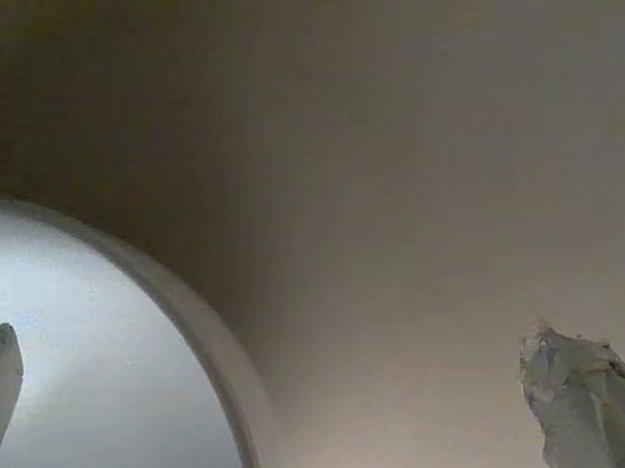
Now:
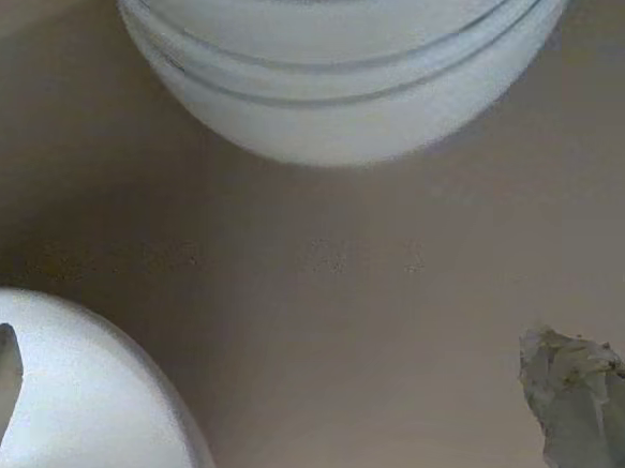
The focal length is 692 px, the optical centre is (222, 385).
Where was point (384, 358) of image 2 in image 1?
[458, 174]
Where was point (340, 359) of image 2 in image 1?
[400, 186]
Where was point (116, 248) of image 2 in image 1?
[99, 97]
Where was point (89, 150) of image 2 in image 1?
out of view
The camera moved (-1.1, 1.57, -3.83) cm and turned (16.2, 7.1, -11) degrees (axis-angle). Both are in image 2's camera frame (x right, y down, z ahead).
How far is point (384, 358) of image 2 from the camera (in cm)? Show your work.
Match in image 1: (458, 174)
Lens distortion: small
With the camera's turn undone = (458, 174) rotated by (-16.2, -7.1, 11) degrees = (374, 416)
Shift in y = 416 - 358 = 58 px
Pixels from centre = 416 - 385 = 31 px
Depth = (focal length * move down - pixels from centre * move ahead) / shift = (692 * 1.57 - 31 * (-3.83)) / 58 = (1086.44 - (-118.73)) / 58 = 1205.17 / 58 = 20.8 cm
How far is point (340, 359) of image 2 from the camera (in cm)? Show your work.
Match in image 1: (400, 186)
Lens distortion: small
With the camera's turn undone = (400, 186) rotated by (-16.2, -7.1, 11) degrees = (321, 415)
Shift in y = 415 - 359 = 56 px
Pixels from centre = 415 - 385 = 30 px
Depth = (focal length * move down - pixels from centre * move ahead) / shift = (692 * 1.57 - 30 * (-3.83)) / 56 = (1086.44 - (-114.9)) / 56 = 1201.34 / 56 = 21.5 cm
